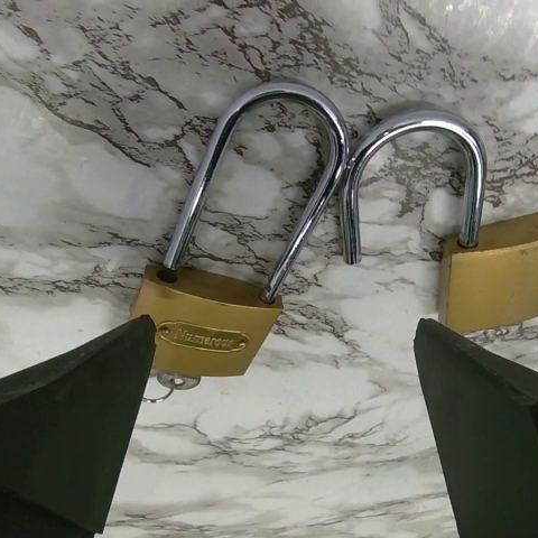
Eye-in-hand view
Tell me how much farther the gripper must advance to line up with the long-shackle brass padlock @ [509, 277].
About 0.04 m.

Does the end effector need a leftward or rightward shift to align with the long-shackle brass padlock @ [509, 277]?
Right, I think.

